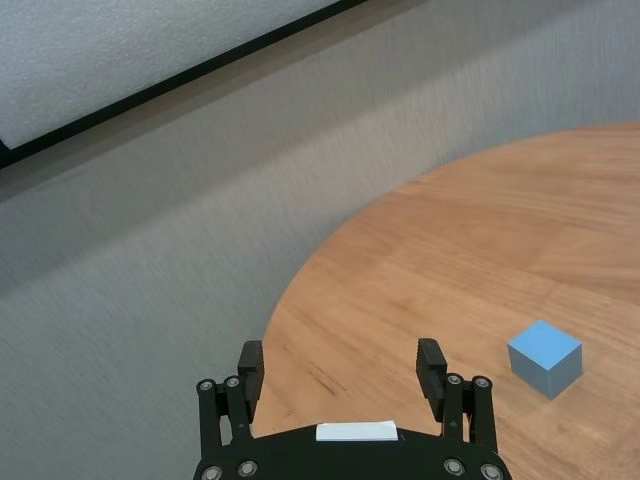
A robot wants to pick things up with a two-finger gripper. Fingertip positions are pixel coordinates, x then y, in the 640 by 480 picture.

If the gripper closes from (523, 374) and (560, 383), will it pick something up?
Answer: No

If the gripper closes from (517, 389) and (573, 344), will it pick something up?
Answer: Yes

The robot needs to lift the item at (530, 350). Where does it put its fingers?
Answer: [[486, 388], [597, 338]]

